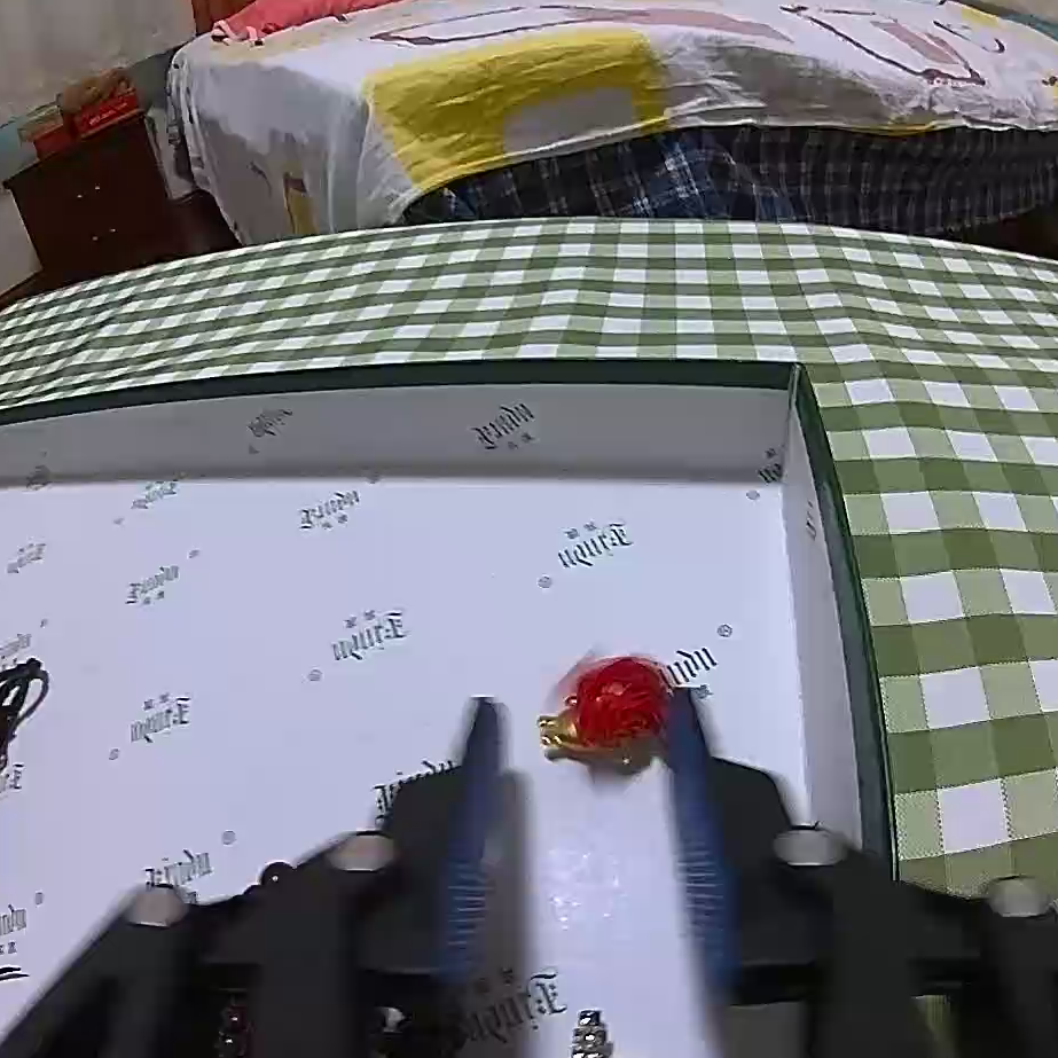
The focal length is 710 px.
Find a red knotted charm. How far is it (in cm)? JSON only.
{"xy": [611, 708], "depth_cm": 13.3}
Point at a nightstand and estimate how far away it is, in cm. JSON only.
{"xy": [95, 202], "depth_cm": 149.2}
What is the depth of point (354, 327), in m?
0.30
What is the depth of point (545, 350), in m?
0.26
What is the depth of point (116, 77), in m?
1.36
